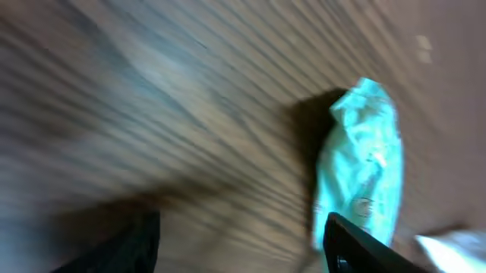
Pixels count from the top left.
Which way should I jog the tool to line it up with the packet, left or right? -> Right for the packet.
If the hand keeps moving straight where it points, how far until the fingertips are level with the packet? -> 4.0 centimeters.
